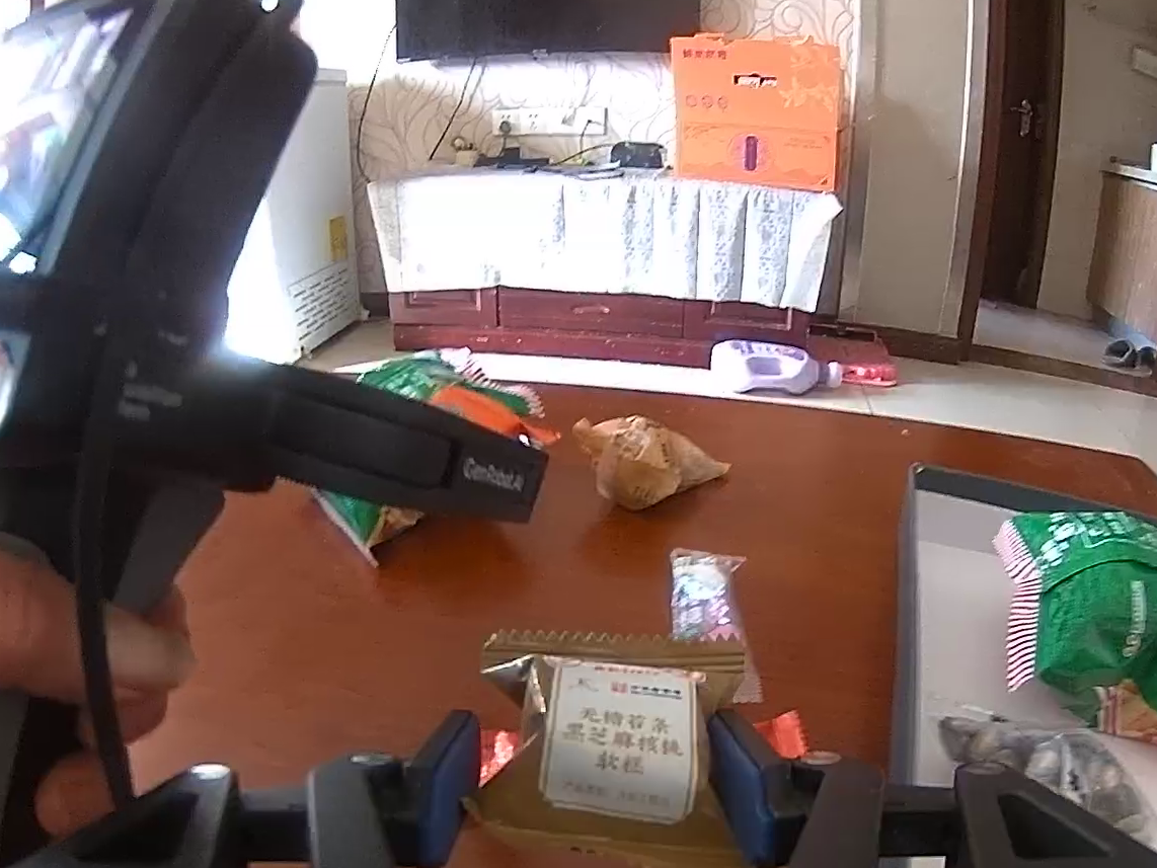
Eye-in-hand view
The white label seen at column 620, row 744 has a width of 0.02 m.
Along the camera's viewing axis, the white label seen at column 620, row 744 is 0.11 m out.
